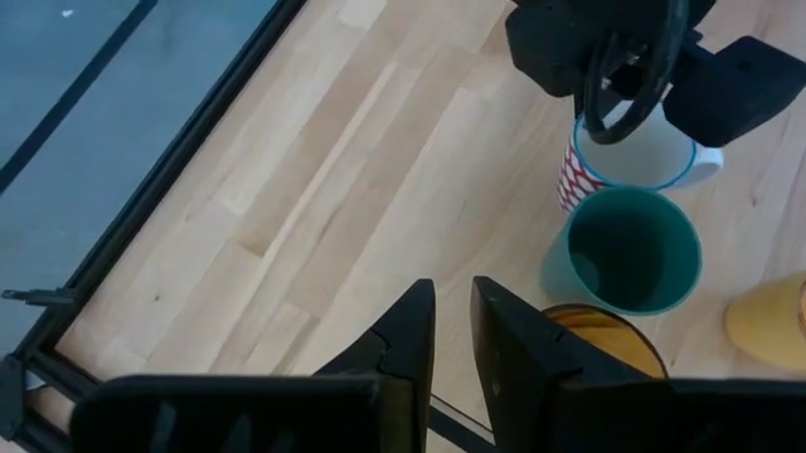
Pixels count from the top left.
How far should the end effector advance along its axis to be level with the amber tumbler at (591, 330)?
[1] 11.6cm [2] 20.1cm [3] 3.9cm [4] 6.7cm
[1] 11.6cm

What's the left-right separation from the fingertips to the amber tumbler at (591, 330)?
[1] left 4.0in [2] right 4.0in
[2] right 4.0in

